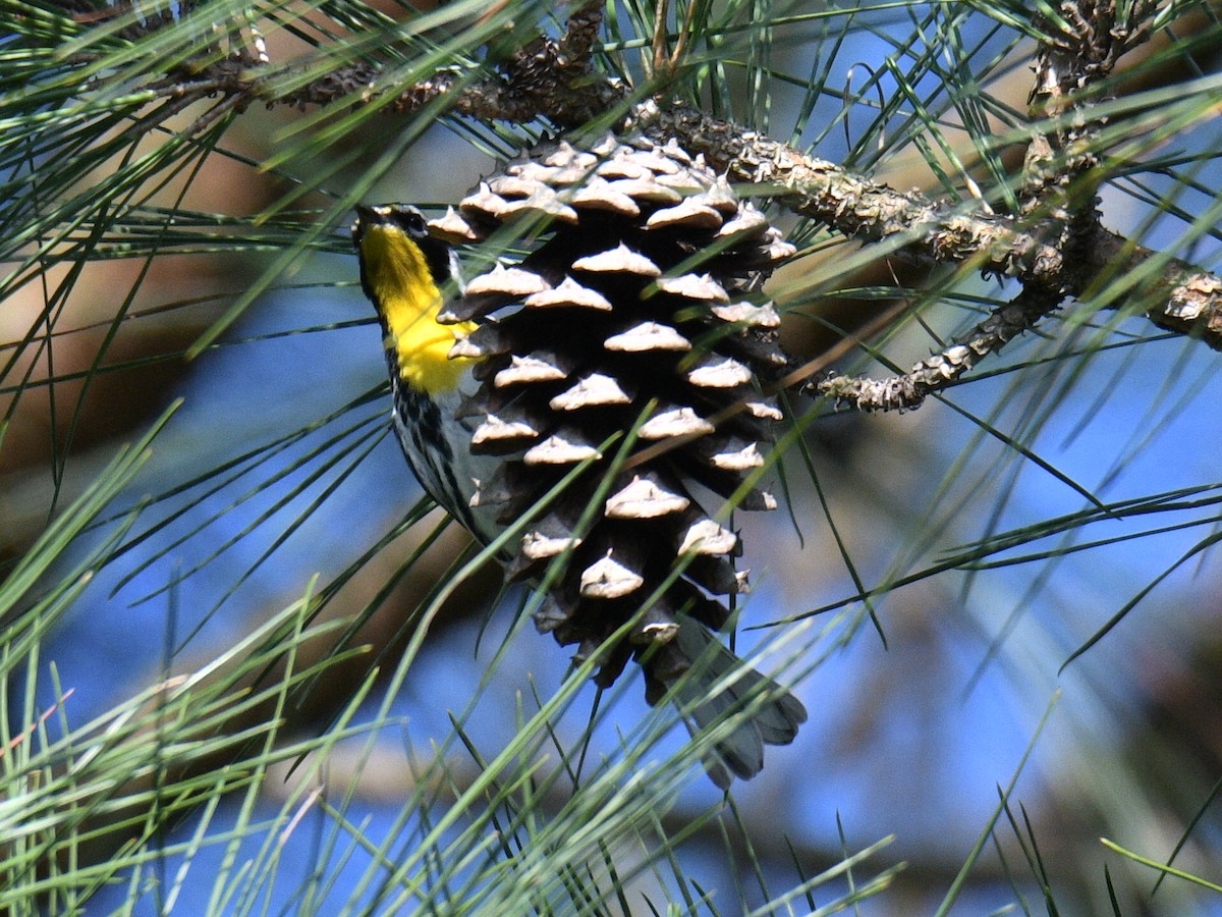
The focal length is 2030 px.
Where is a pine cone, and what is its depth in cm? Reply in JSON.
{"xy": [624, 372], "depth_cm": 38.3}
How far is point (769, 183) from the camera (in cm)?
38.4
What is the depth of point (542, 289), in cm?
37.7
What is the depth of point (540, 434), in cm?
38.3
